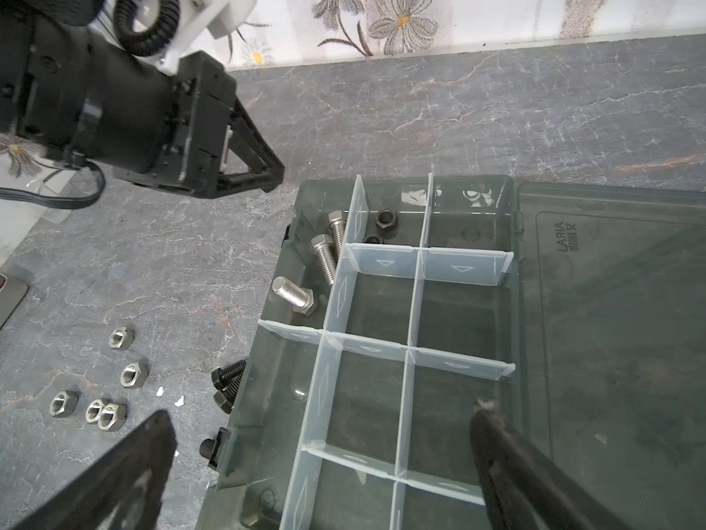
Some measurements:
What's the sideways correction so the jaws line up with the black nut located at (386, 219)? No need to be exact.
7 centimetres right.
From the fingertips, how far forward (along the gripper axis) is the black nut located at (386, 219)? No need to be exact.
24 centimetres.
